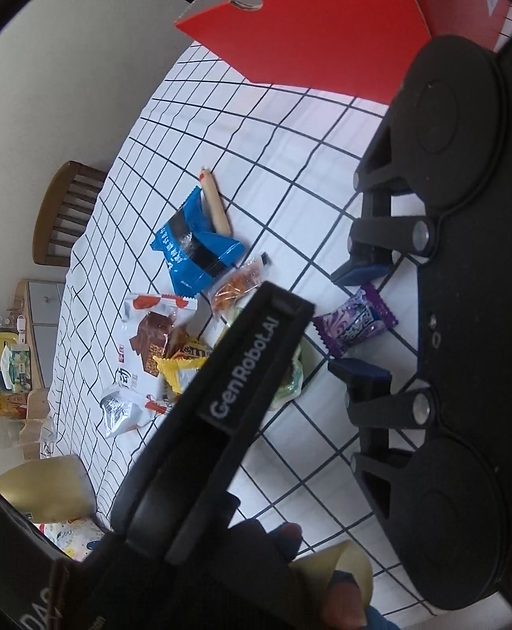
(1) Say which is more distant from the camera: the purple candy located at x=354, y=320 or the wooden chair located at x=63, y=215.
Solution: wooden chair
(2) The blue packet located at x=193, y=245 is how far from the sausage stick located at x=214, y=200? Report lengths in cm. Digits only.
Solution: 5.1
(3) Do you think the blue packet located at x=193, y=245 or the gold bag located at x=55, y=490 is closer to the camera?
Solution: blue packet
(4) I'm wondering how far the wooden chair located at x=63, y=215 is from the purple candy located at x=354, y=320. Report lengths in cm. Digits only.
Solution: 110.1
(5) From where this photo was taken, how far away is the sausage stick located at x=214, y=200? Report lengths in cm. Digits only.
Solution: 21.8
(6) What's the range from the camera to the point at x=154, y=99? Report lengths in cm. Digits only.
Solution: 33.1
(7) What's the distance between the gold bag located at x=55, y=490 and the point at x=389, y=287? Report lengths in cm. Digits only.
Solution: 60.5
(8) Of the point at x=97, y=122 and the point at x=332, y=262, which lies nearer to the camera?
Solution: point at x=332, y=262
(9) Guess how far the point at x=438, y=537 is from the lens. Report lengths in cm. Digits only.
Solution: 4.1
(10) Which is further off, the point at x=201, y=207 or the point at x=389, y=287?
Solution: point at x=201, y=207
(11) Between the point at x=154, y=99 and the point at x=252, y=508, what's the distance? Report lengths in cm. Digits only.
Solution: 53.1
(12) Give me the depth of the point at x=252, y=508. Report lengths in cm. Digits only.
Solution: 19.5
